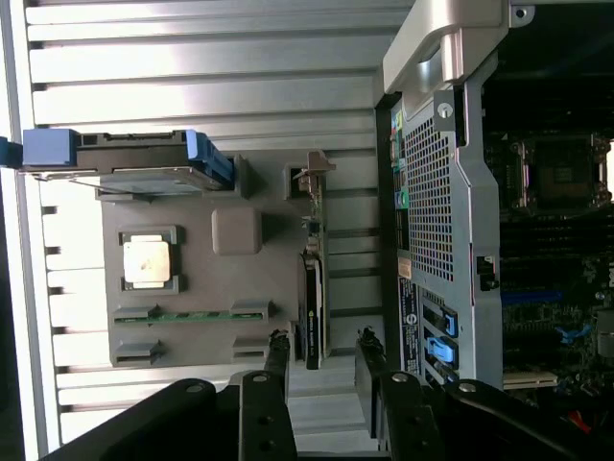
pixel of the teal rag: teal rag not visible
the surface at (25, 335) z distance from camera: 37.1 centimeters
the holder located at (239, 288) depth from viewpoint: 36.9 centimeters
